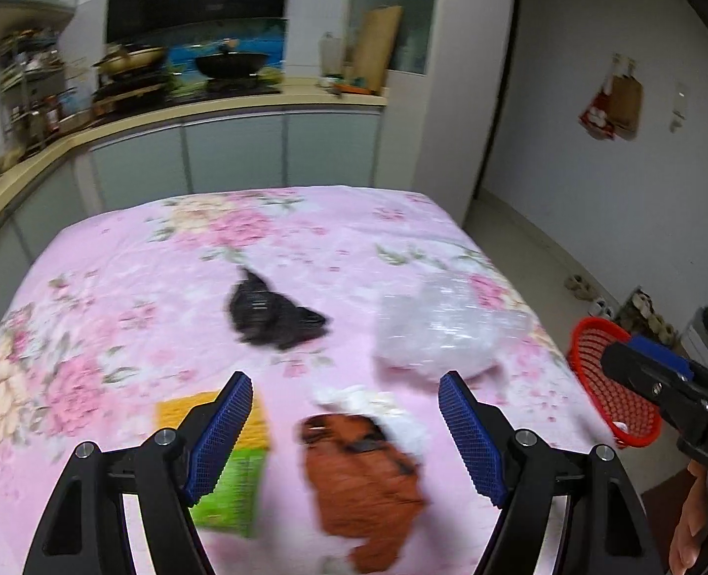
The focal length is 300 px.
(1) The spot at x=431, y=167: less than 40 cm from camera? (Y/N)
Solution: N
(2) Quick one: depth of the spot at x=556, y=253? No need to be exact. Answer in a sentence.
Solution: The spot at x=556, y=253 appears at a camera distance of 182 cm.
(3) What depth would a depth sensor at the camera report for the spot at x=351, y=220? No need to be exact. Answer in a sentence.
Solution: The estimated depth of the spot at x=351, y=220 from the camera is 40 cm.
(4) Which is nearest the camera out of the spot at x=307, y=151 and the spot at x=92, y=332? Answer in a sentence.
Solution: Of the spot at x=307, y=151 and the spot at x=92, y=332, the shallower in depth is the spot at x=92, y=332.
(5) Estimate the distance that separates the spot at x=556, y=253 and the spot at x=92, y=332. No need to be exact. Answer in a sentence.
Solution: The estimated distance from the spot at x=92, y=332 to the spot at x=556, y=253 is 237 cm.
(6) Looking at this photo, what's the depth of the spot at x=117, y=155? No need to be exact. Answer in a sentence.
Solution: The photo places the spot at x=117, y=155 at a depth of 74 cm.
